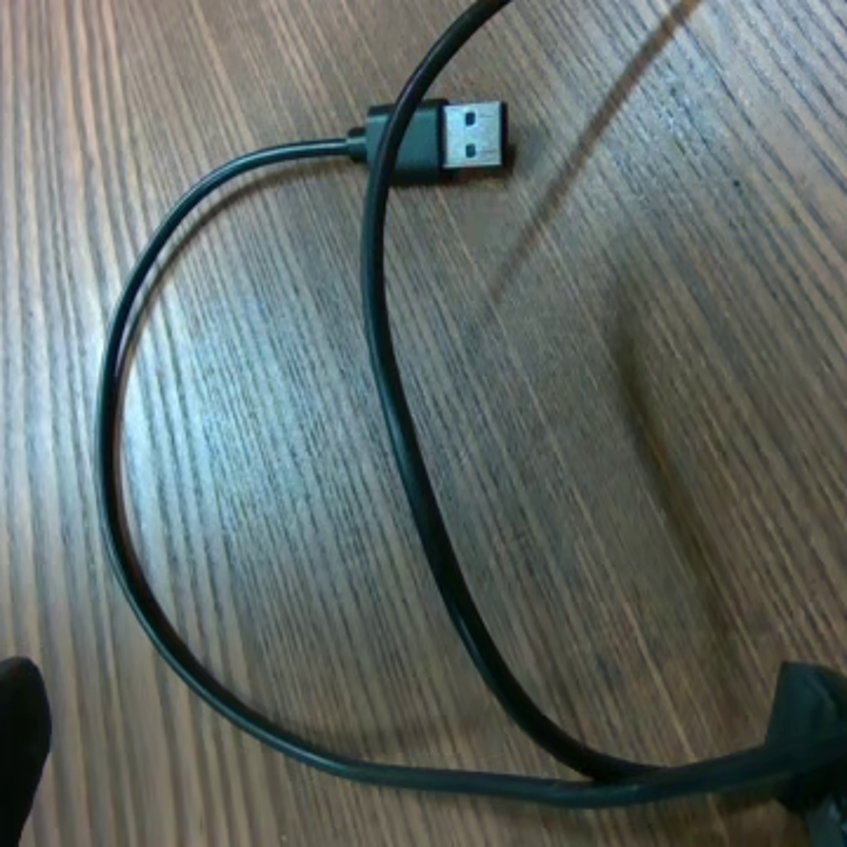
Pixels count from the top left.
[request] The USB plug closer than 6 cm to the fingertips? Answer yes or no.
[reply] no
